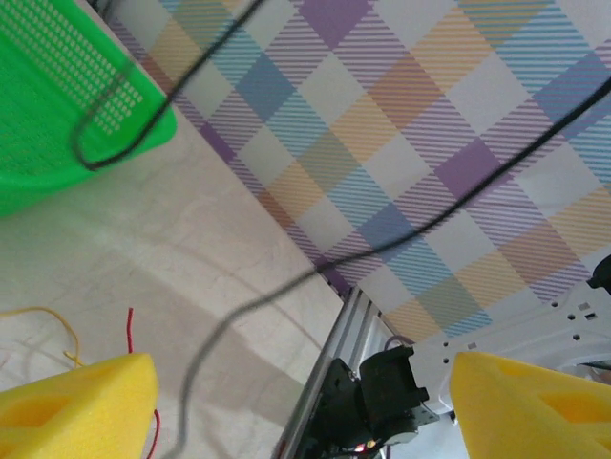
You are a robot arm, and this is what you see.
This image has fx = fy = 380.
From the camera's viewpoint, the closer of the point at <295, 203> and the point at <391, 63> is the point at <391, 63>.
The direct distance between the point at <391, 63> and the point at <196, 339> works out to 50.6 cm.
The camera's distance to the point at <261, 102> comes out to 69.1 cm.
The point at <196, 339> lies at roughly 41.2 cm from the camera.
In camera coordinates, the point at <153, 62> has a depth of 73.4 cm.
